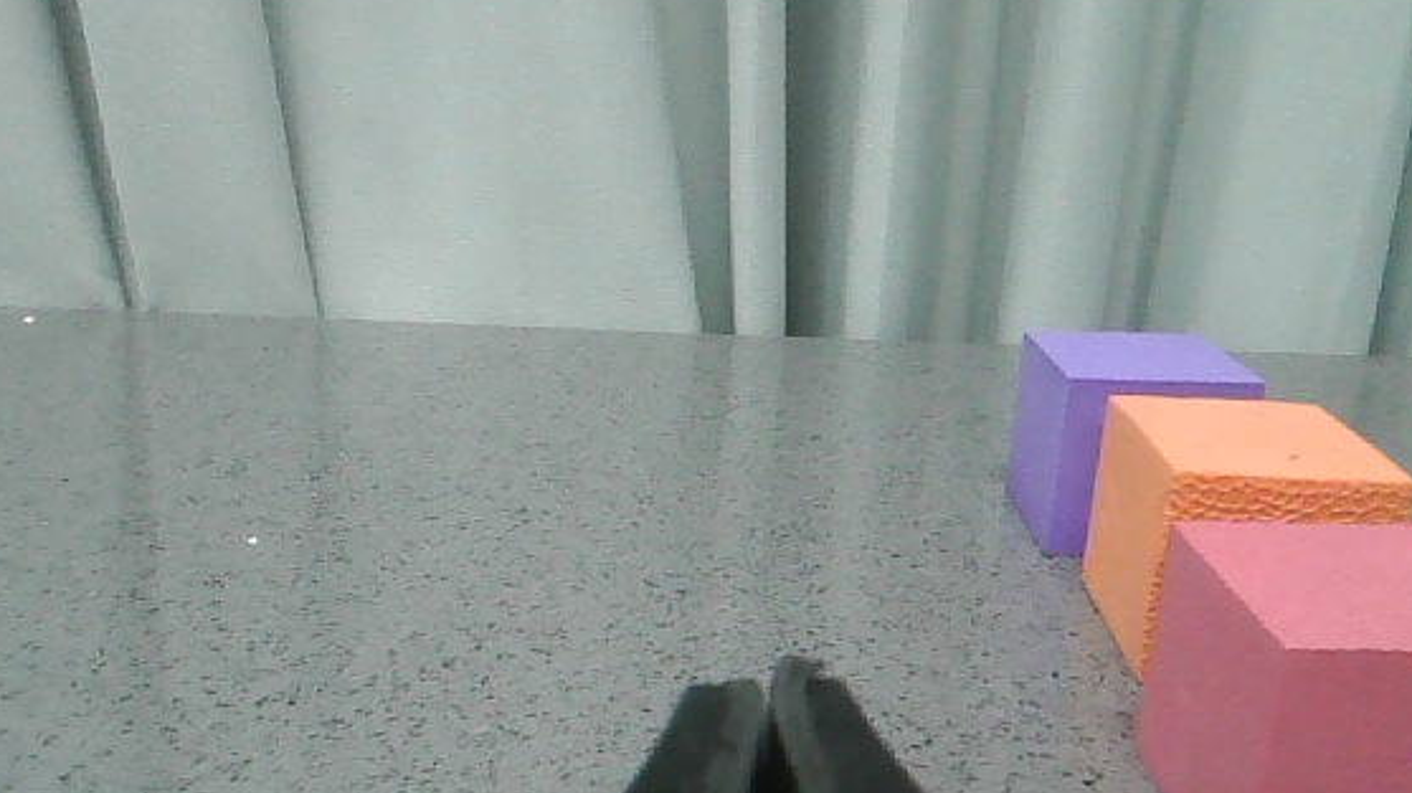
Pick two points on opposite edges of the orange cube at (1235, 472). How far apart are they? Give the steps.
True span ≈ 7.8 cm
Edge pixels: (1083, 562), (1330, 416)
Span in pixels = √((1330 - 1083)² + (562 - 416)²) = 287 px
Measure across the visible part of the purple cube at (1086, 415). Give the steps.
True span ≈ 7.7 cm
Edge pixels: (1007, 484), (1180, 335)
Span in pixels = √((1180 - 1007)² + (484 - 335)²) = 228 px
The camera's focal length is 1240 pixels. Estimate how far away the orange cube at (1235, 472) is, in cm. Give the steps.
Distance from the camera = focal length · true span / span in pixels = 1240 · 7.8 / 287 = 33.7 cm
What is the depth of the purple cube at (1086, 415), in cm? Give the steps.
Distance from the camera = focal length · true span / span in pixels = 1240 · 7.7 / 228 = 41.9 cm
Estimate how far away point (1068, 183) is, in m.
0.63
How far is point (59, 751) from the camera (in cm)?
28.0
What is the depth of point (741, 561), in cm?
38.6
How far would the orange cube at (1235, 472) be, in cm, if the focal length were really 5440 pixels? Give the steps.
Distance from the camera = focal length · true span / span in pixels = 5440 · 7.8 / 287 = 147.8 cm
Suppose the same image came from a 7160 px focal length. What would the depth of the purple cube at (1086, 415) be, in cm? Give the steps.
Distance from the camera = focal length · true span / span in pixels = 7160 · 7.7 / 228 = 241.8 cm
